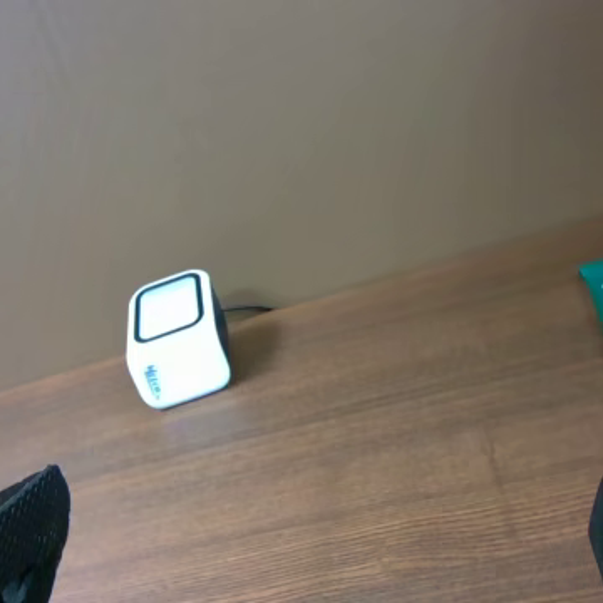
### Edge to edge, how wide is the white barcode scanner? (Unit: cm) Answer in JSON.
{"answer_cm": 9.6}

